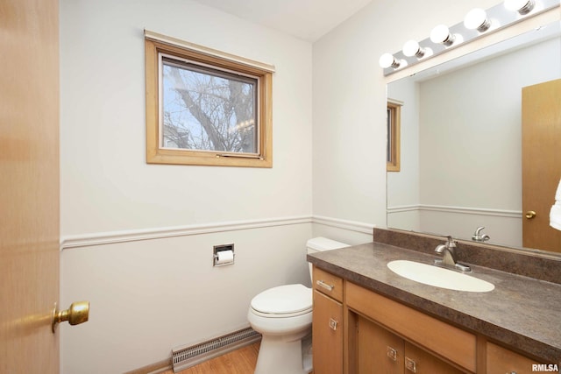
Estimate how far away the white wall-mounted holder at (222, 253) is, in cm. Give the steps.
Edge pixels: (223, 244), (223, 265)
Physical span ~ 16.1 cm
Span in pixels = 265 - 244 = 21 px
Focal length ~ 240 px
Distance from the camera = focal length * physical span / span in pixels = 240 * 16.1 / 21 = 184.0 cm
